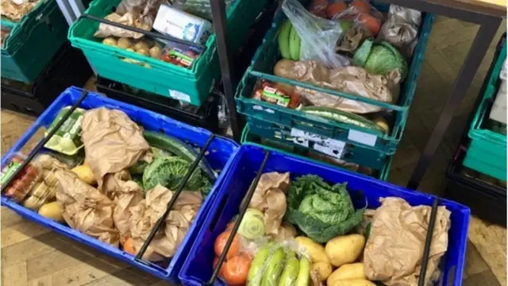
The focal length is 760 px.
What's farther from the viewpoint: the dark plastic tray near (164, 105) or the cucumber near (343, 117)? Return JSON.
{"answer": "dark plastic tray"}
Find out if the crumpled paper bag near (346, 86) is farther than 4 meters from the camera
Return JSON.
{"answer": false}
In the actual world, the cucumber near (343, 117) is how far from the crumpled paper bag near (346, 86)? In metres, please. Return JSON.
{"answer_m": 0.10}
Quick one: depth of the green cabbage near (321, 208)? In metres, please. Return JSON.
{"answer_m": 1.73}
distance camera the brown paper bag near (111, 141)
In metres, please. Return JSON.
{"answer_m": 1.86}
